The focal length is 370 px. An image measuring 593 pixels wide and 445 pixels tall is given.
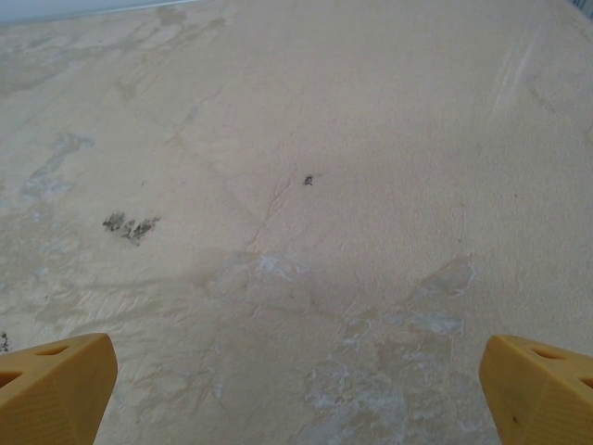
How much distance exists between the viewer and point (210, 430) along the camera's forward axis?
13.4 cm

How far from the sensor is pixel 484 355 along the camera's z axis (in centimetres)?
9.3

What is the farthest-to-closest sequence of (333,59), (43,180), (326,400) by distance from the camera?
(333,59) > (43,180) > (326,400)

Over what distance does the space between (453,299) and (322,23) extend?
0.252 m

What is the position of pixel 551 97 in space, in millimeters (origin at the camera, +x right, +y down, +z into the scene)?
(158, -75, 222)

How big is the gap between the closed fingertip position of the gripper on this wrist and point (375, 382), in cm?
6.0

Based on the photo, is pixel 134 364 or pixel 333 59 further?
pixel 333 59

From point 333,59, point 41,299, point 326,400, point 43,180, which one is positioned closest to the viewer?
point 326,400

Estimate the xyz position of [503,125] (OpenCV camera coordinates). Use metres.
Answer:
(0.123, -0.055, 0.212)

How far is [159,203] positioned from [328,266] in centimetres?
10.1

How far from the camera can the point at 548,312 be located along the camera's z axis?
14.7cm

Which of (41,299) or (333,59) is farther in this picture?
(333,59)

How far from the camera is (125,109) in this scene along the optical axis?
25.9 centimetres

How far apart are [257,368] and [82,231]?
124 mm

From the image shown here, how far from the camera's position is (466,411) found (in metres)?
0.129

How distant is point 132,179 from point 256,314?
0.388ft

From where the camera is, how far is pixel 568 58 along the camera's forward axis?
24.4cm

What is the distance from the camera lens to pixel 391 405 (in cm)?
13.3

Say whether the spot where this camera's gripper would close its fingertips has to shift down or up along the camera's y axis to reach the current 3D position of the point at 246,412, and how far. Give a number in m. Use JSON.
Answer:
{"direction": "down", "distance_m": 0.038}

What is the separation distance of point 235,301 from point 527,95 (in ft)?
0.706

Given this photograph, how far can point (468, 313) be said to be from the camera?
5.90 inches

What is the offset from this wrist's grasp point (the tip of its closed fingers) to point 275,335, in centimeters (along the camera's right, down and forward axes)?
(-0.9, 1.4, 5.9)

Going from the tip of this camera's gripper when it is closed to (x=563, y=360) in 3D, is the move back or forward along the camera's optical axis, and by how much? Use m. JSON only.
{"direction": "back", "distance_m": 0.018}

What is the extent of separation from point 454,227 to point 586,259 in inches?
2.19

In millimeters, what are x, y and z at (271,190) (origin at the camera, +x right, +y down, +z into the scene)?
(-13, -16, 200)

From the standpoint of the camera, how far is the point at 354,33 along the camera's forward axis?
289 mm

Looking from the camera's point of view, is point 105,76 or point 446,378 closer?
point 446,378
